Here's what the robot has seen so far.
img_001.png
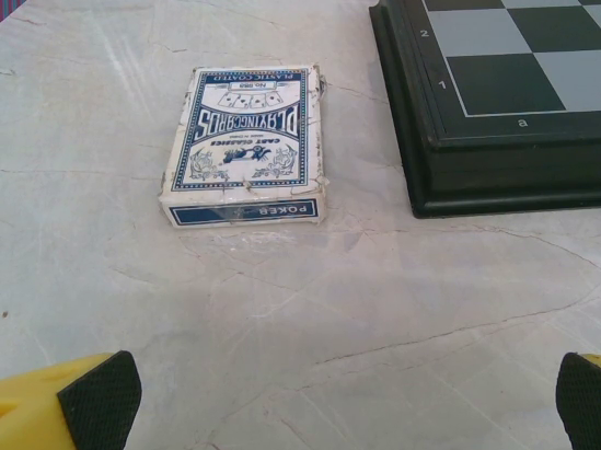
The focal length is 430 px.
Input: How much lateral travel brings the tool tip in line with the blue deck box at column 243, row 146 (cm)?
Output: Left by 4.5 centimetres.
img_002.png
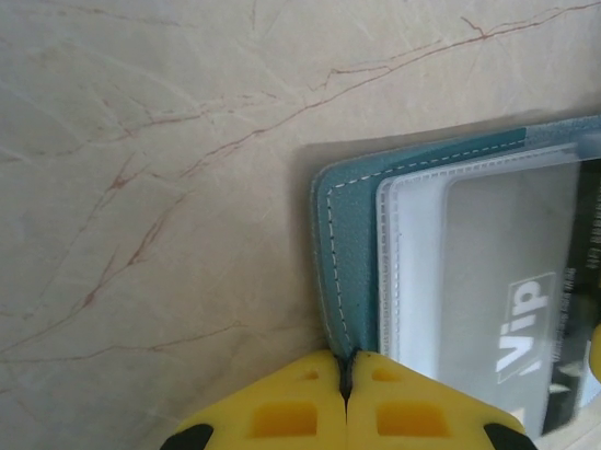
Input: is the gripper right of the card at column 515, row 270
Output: No.
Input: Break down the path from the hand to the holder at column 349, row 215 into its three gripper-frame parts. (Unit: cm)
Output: Right by 0.0 centimetres, up by 3.7 centimetres, forward by 0.4 centimetres.
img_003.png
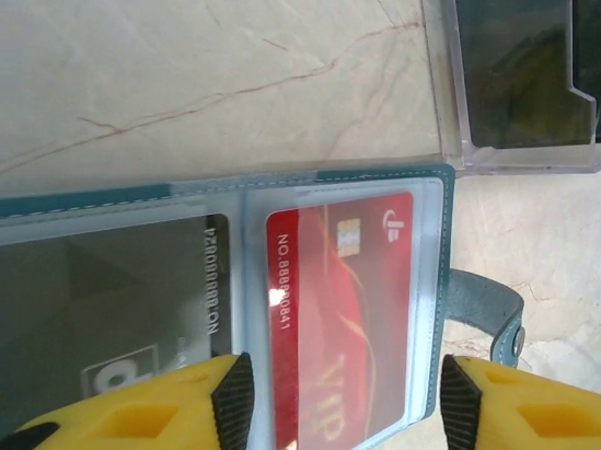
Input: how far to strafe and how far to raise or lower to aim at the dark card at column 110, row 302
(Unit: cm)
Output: Left by 5.1 centimetres, up by 1.5 centimetres.
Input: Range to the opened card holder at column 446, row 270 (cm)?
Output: 16.0 centimetres.
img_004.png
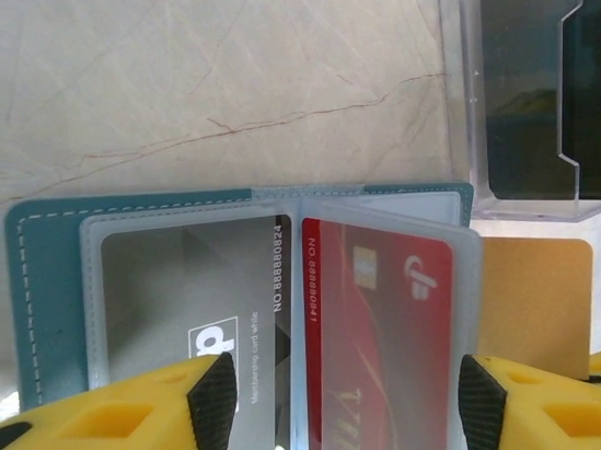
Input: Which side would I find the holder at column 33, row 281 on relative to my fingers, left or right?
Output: Left.
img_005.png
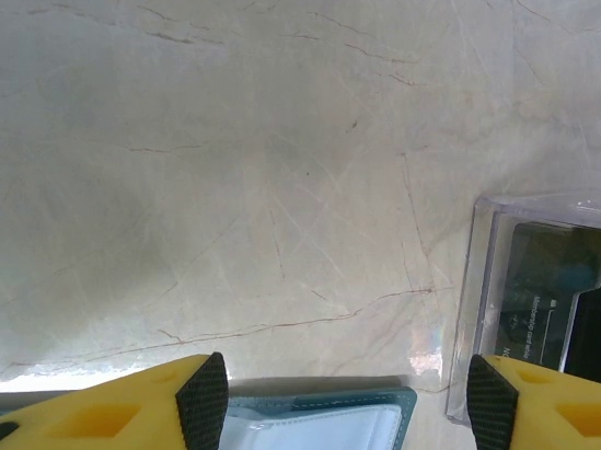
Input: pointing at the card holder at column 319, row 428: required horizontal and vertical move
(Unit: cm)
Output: Left by 0.9 centimetres, down by 5.8 centimetres.
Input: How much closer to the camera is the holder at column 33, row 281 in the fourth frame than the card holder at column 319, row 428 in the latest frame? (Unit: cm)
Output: 5.3 centimetres.
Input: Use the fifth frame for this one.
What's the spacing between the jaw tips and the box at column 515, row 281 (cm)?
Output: 11.3 centimetres.
